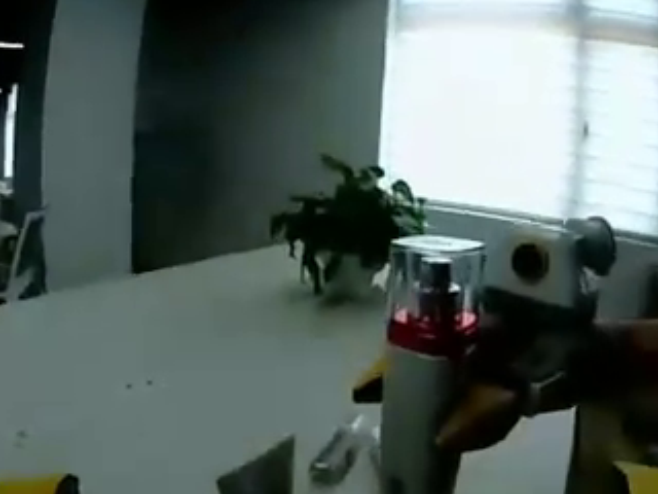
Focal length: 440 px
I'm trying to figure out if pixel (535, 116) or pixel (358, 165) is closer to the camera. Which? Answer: Pixel (535, 116).
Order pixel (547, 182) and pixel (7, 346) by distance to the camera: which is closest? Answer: Pixel (7, 346).
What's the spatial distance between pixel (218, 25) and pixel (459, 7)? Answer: 2.02m.
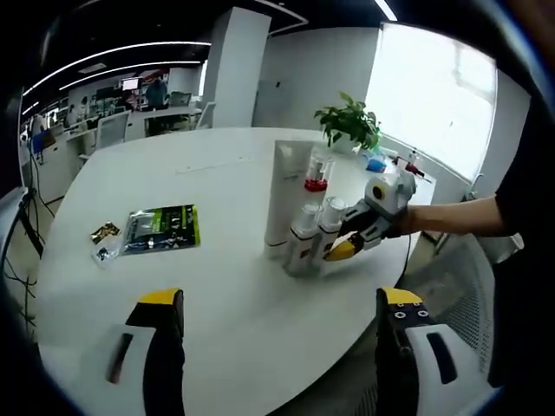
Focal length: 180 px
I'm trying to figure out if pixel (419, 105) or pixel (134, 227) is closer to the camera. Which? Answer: Pixel (134, 227).
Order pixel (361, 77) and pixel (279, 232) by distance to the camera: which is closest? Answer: Pixel (279, 232).
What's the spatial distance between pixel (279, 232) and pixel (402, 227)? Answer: 0.23m.
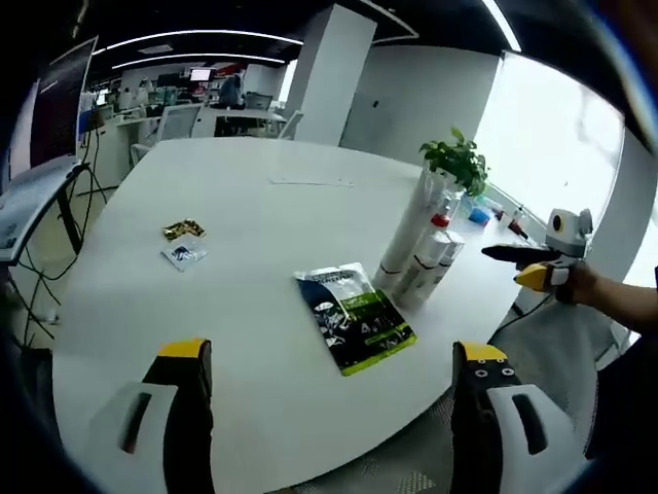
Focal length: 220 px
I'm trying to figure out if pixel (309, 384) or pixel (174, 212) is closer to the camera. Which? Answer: Pixel (309, 384).
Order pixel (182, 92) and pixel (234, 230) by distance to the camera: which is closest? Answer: Pixel (234, 230).
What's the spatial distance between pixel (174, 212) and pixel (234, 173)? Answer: 0.25m.
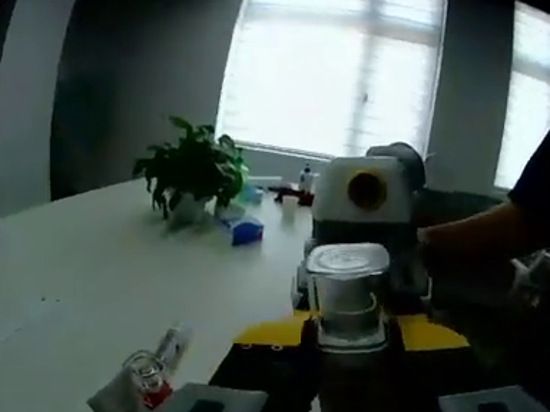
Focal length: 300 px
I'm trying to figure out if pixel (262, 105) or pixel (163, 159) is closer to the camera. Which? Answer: Pixel (163, 159).
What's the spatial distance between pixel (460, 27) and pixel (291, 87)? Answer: 1.58m.
